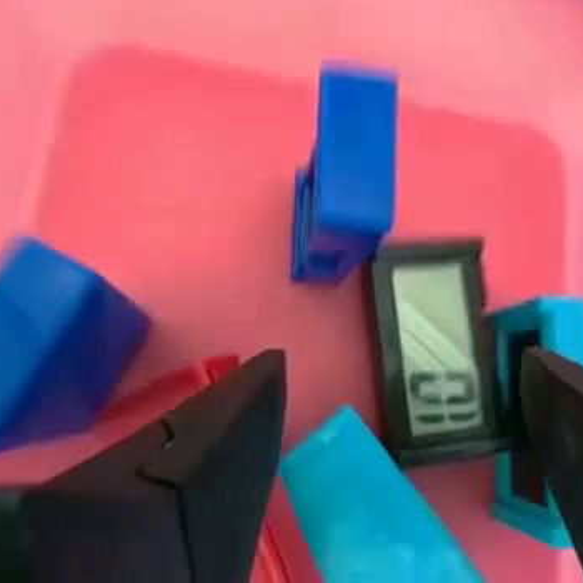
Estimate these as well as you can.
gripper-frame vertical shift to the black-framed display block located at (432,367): 2.0 cm down
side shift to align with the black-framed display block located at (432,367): 1.0 cm right
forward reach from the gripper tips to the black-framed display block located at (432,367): 3.8 cm
